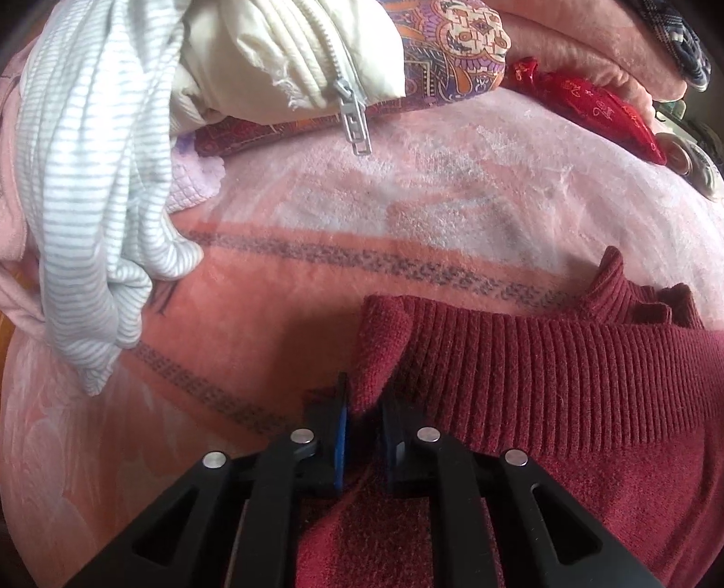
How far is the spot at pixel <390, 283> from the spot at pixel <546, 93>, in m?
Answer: 0.414 m
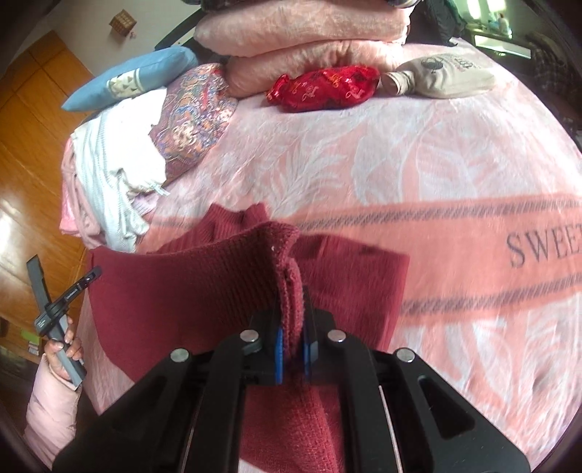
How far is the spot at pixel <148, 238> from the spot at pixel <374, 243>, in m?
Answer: 0.540 m
